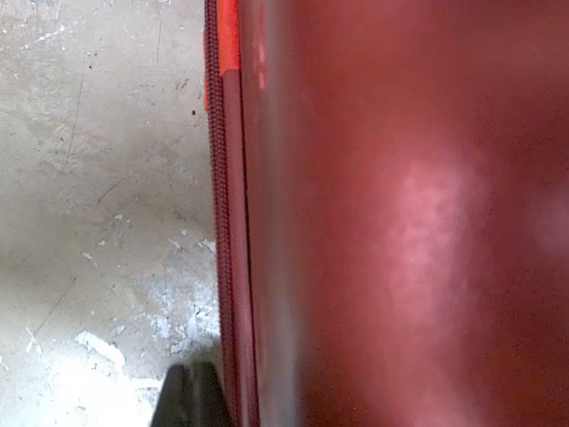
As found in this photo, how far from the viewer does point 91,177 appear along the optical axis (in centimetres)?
27.1

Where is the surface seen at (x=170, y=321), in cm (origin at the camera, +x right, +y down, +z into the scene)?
(-7.7, 6.6, 28.4)

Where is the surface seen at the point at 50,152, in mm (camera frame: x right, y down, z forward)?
(-163, -38, 266)

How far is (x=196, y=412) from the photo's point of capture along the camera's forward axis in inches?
3.23

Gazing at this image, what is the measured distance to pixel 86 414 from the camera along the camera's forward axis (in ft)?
0.916

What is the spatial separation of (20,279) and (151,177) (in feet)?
0.369

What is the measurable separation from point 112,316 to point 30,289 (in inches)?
2.36

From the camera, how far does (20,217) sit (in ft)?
0.871

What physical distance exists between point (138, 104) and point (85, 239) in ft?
0.308

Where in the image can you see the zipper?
(216, 164)

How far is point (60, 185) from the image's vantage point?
268 mm

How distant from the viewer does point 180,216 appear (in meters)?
0.281

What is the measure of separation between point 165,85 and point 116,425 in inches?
8.43

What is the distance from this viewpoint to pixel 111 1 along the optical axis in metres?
0.267

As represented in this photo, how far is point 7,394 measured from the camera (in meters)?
0.271
